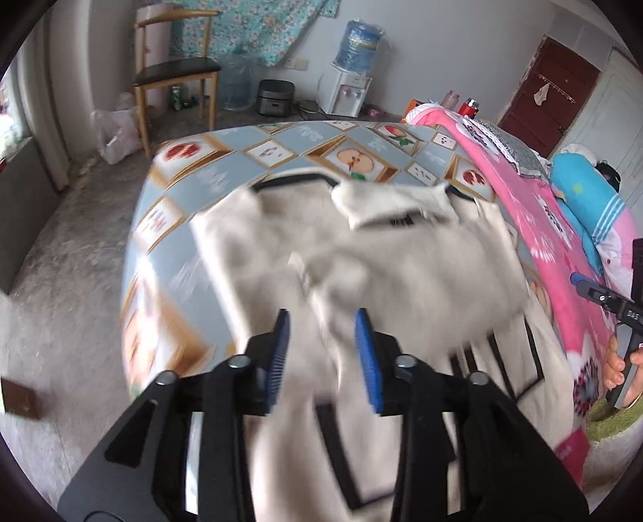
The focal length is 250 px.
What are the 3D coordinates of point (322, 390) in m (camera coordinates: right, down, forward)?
(-0.001, 0.104, 0.170)

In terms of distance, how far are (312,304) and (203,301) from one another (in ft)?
0.333

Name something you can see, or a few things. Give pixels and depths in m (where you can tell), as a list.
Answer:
- fruit-patterned tablecloth [181, 241]: 0.237 m
- water dispenser [350, 88]
- wooden chair [173, 72]: 0.699 m
- pink blanket [543, 225]
- blue pillow [583, 193]
- dark door [555, 92]

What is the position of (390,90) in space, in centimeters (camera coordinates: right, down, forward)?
(57.5, -140.8, 171.0)

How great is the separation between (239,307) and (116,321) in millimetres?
684

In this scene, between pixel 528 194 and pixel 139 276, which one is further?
pixel 528 194

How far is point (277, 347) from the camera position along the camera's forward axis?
3.63 inches

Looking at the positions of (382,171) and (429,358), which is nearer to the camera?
(429,358)

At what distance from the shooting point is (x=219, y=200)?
0.922ft

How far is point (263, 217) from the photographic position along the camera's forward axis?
0.838 feet

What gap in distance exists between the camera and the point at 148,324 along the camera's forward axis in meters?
0.185

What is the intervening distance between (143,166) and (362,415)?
50.02 inches

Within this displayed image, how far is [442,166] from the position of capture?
48.7cm

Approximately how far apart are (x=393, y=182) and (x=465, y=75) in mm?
2425

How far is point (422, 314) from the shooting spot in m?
0.243

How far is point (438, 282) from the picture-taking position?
273mm

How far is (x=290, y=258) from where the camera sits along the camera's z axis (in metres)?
0.233

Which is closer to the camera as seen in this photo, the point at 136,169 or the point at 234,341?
the point at 234,341
